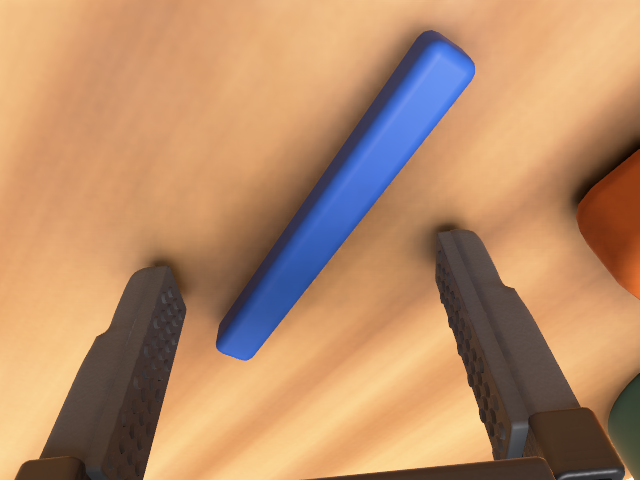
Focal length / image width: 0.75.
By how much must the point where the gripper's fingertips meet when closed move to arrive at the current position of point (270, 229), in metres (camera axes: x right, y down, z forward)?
(-0.009, -0.011, -0.003)

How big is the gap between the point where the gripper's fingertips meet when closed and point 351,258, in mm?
14

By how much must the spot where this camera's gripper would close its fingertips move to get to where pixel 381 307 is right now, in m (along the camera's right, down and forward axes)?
(0.022, 0.012, 0.016)

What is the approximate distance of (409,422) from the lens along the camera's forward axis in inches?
7.20

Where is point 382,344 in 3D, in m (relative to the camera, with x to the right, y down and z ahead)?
(0.020, 0.034, 0.156)

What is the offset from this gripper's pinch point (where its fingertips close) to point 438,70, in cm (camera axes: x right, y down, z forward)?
(2.6, -4.1, -3.8)

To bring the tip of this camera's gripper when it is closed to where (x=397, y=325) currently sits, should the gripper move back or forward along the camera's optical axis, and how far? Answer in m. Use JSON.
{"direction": "forward", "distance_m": 0.021}

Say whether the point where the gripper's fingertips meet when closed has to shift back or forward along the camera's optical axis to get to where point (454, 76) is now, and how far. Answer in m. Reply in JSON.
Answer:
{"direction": "back", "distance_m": 0.037}

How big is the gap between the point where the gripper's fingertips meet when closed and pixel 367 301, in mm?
25

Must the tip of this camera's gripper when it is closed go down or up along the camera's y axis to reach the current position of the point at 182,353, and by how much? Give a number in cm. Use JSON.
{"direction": "down", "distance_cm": 2.8}

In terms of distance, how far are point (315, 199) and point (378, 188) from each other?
1.5cm

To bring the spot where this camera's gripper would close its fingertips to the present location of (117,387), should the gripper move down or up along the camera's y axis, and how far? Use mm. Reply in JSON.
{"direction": "down", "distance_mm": 21}

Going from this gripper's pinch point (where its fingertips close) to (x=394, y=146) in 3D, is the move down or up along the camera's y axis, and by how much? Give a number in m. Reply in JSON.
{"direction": "up", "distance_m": 0.028}

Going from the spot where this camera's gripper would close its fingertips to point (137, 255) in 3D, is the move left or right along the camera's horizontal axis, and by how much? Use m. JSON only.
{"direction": "left", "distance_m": 0.045}

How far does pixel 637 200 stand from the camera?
0.10 m

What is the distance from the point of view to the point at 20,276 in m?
0.13

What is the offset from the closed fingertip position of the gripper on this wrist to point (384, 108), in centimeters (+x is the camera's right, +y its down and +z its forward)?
(1.7, -3.5, -3.2)

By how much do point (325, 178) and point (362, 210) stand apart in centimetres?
1.1

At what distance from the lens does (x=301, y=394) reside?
0.558 feet

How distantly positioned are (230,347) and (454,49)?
0.309 feet
